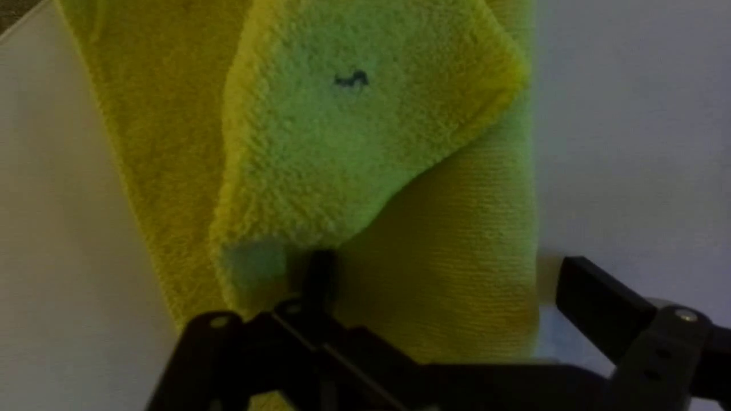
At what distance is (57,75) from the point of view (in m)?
0.156

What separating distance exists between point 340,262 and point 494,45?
8.9 cm

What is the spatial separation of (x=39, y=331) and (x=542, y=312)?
0.221 metres

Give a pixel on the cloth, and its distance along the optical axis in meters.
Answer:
(366, 137), 0.130 meters

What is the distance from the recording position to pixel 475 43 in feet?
0.414

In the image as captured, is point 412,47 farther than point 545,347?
No

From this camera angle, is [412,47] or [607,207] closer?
[412,47]

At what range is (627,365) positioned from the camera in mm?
86

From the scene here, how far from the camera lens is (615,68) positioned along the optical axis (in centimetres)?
14.1

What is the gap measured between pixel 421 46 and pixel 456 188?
0.046 meters

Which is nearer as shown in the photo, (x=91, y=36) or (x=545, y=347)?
(x=91, y=36)

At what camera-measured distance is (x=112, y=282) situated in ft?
0.592

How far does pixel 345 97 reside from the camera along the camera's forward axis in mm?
124

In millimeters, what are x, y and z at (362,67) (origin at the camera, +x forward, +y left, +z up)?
(123, 1, 41)

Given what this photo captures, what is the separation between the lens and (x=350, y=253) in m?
0.154

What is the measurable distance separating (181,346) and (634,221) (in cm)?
15.5

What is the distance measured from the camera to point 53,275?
0.182 m

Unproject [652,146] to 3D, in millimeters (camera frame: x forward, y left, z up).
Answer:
(147, -100, 21)
